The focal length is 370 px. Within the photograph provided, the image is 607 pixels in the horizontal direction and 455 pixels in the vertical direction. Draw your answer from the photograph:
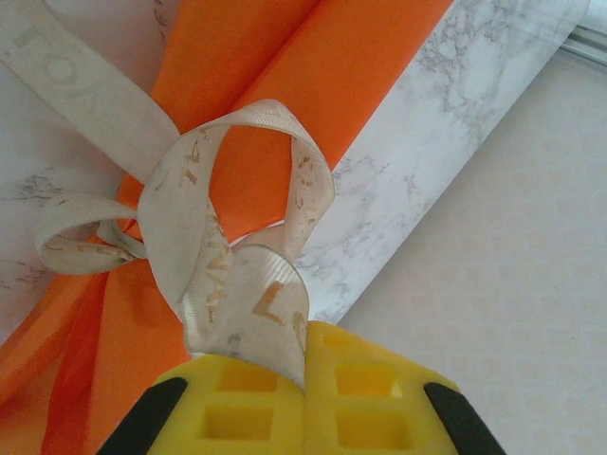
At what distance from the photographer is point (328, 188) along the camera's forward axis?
13.4 centimetres

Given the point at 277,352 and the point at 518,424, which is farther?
the point at 518,424

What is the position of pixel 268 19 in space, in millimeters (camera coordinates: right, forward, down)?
(-11, 126, -71)

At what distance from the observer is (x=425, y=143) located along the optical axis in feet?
1.340

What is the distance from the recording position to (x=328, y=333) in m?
0.083

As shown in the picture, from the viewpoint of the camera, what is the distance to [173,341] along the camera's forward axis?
0.485 feet

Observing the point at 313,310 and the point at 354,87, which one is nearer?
the point at 354,87

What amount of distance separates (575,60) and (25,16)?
714mm

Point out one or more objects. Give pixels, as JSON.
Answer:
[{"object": "cream ribbon", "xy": [237, 275]}]

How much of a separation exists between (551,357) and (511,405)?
9.6 cm

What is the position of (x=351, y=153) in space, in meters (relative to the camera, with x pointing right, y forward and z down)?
(0.040, 0.305, -0.060)

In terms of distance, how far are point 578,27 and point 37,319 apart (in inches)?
29.11

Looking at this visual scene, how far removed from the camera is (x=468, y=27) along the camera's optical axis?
31.1 cm

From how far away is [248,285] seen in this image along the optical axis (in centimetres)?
7.4

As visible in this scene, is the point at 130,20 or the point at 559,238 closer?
the point at 130,20

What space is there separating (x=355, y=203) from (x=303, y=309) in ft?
1.007

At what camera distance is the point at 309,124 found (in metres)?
0.139

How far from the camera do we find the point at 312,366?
0.069m
